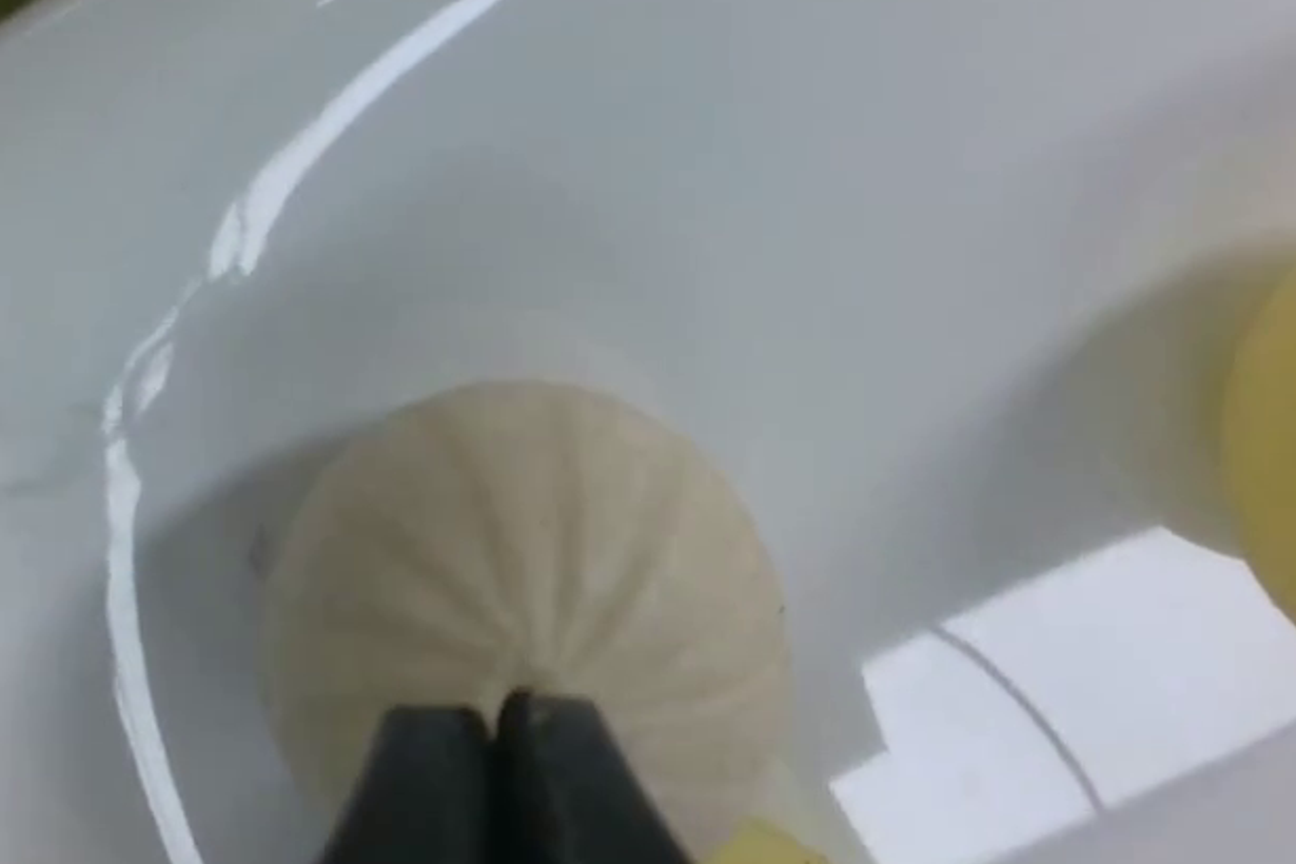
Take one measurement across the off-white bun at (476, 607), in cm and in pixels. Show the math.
Real size ≈ 5.0 cm
Endpoints: (260, 589), (787, 635)
Size in pixels = √((787 − 260)² + (635 − 589)²) = 529 px
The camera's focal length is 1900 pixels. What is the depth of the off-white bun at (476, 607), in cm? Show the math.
Distance = focal length × real size ÷ size in pixels = 1900 × 5.0 ÷ 529 = 18.0 cm
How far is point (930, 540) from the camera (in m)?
0.214
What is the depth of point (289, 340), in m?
0.195
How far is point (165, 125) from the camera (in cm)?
17.7
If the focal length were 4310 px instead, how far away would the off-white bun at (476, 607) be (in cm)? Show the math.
Distance = focal length × real size ÷ size in pixels = 4310 × 5.0 ÷ 529 = 40.7 cm
